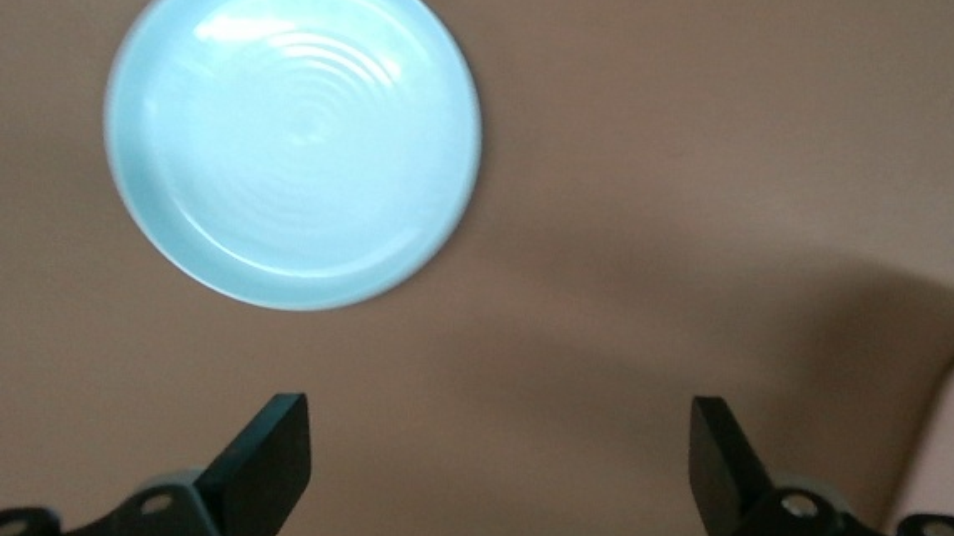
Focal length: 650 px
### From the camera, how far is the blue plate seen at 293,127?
about 346 mm

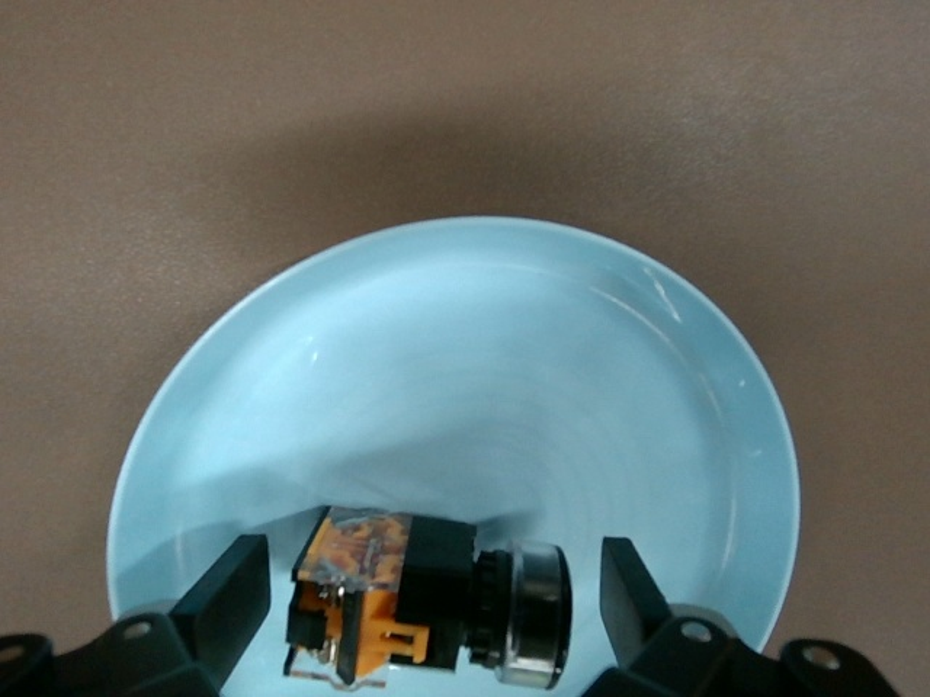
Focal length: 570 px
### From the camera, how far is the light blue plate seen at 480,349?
about 151 mm

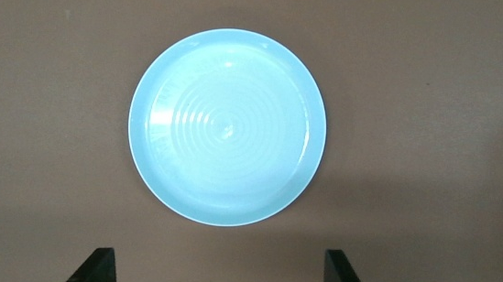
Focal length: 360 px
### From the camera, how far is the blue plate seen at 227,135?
about 346 mm

